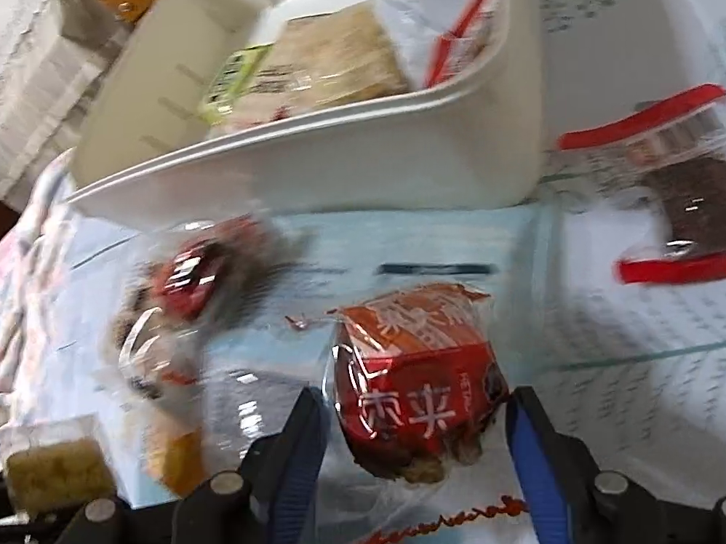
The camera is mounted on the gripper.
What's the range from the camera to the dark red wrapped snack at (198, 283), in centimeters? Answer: 15.9
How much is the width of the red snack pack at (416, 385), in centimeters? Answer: 4.1
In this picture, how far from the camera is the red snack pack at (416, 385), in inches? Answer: 4.0
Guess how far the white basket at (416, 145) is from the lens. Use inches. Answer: 5.1
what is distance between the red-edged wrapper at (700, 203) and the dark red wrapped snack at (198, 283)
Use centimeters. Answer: 19.1
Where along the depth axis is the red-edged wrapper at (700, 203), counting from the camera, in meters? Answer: 0.135
